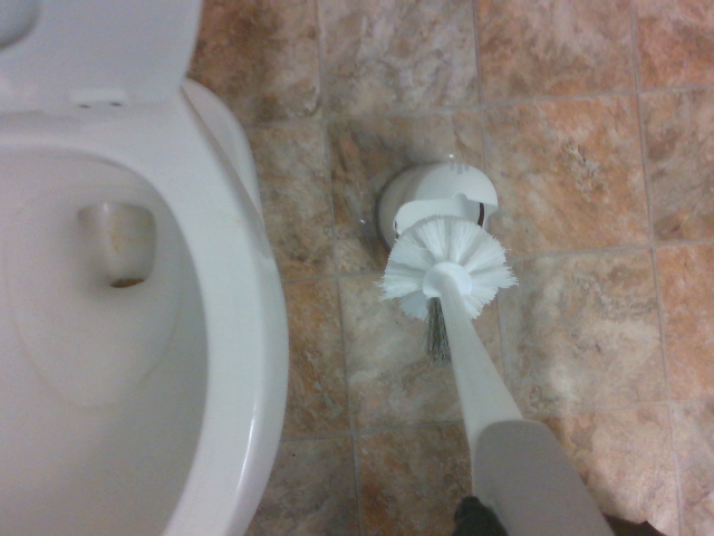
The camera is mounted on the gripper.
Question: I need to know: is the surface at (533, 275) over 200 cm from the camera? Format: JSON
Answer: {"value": false}

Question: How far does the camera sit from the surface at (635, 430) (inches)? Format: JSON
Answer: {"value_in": 32.1}

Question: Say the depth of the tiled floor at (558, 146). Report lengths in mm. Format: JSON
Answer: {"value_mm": 826}

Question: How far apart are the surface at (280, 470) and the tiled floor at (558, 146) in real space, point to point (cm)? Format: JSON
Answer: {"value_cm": 51.3}

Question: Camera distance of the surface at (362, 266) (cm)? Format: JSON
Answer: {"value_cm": 82.0}

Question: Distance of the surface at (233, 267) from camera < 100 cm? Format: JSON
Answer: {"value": true}

